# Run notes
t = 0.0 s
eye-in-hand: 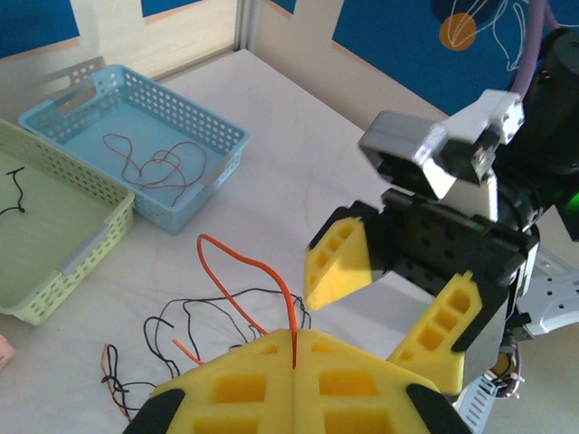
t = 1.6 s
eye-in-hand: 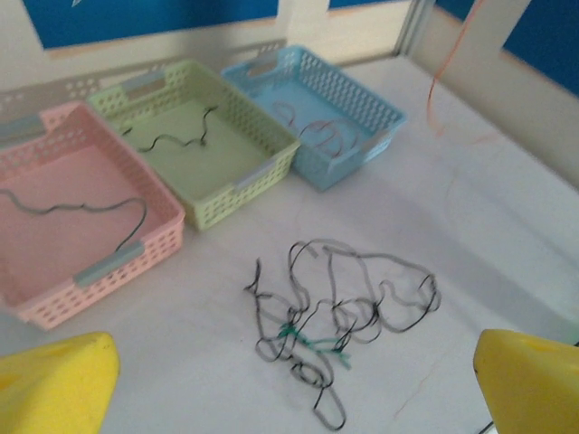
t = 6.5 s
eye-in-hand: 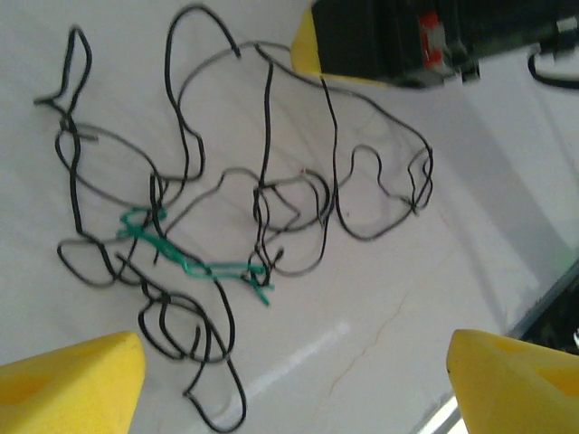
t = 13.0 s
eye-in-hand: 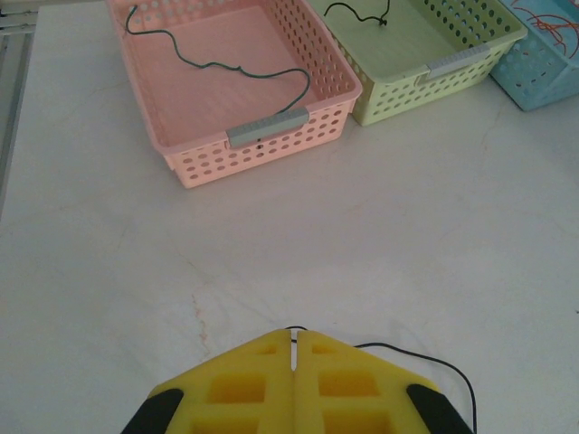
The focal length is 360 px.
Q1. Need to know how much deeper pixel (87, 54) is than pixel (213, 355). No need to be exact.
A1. 159 millimetres.

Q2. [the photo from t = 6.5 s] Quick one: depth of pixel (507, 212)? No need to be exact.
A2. 349 millimetres.

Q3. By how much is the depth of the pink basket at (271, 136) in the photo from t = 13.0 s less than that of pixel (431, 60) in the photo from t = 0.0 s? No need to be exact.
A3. 305 millimetres.

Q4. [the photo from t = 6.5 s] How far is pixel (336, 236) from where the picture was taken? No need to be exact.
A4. 257 millimetres.

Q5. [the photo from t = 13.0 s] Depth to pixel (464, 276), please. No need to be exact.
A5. 355 millimetres.

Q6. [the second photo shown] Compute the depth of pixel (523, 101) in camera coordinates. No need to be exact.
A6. 755 millimetres.

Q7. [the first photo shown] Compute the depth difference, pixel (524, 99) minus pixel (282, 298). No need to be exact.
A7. -339 millimetres.

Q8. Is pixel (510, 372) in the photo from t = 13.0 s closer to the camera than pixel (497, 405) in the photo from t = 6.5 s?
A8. No.

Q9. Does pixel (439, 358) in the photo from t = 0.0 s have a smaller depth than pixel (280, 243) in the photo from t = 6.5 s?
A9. Yes.

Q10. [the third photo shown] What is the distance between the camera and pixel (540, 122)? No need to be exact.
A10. 406 millimetres.

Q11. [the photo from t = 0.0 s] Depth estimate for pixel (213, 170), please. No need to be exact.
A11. 550 millimetres.

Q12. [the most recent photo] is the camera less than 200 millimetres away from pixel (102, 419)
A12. No.

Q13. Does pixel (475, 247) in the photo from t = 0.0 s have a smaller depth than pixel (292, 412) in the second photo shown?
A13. Yes.

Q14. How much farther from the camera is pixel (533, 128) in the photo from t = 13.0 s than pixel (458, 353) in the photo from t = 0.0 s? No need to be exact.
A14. 279 millimetres.

